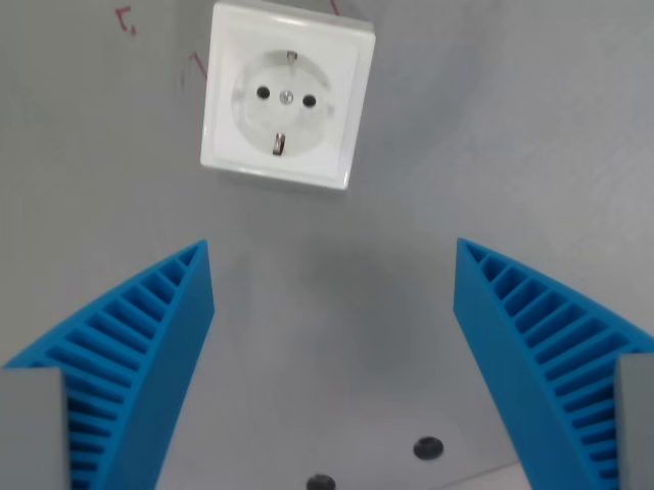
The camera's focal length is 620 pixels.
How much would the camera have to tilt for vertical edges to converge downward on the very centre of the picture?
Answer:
24 degrees.
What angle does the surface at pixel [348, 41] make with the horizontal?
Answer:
15 degrees.
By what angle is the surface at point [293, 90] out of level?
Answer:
9 degrees.
